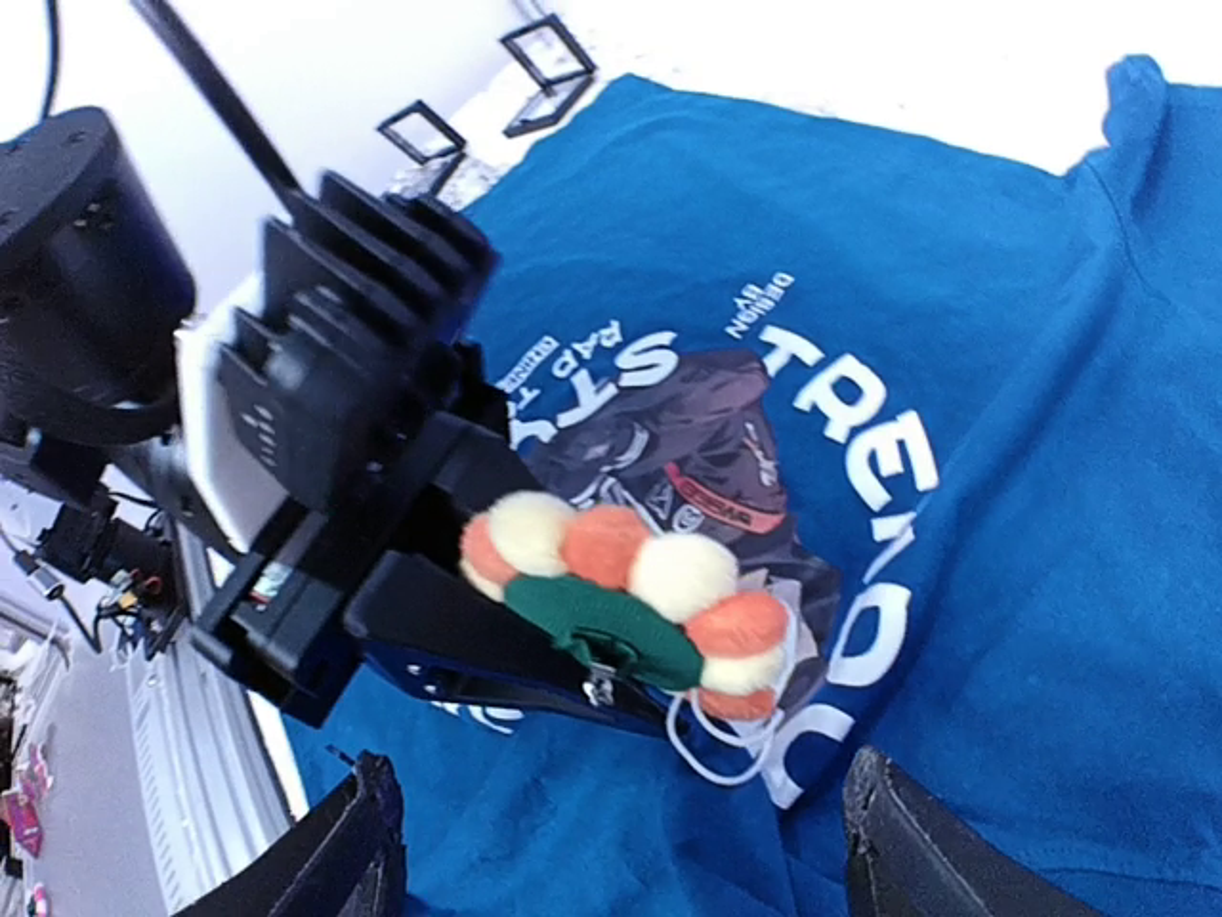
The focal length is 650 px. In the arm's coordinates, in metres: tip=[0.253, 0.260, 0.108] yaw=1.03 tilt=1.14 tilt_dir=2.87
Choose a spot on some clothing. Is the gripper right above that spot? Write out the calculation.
Clothing: at (982, 335)
Where the gripper would land: (728, 807)
Error right in the image ≈ 0.094 m
Error up in the image ≈ 0.132 m
Image right, in the arm's axes = (cos(yaw), sin(yaw)) = (cos(1.03), sin(1.03)) = (0.515, 0.857)
Image up, in the arm's axes = (-sin(yaw), cos(yaw)) = (-0.857, 0.515)
Move = error right × image right + error up × image up = 0.094 × (0.515, 0.857) + 0.132 × (-0.857, 0.515) = (-0.065, 0.149) m
New position = tip + move = (0.253, 0.260) + (-0.065, 0.149) = (0.188, 0.409) m
Length of the move = √((-0.065)² + 0.149²) = 0.163 m
Lined up (within 0.02 m)? 0.163 ≥ 0.02, so no
